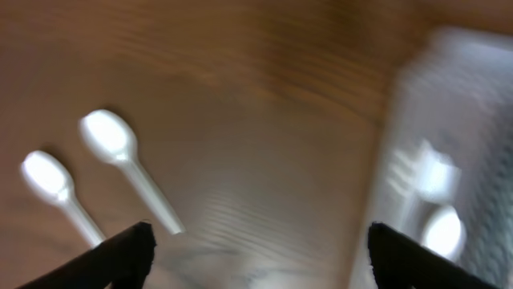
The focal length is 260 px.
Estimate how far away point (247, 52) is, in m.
0.292
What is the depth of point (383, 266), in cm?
8.5
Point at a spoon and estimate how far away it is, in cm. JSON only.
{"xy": [45, 173], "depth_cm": 30.2}
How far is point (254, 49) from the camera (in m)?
0.292
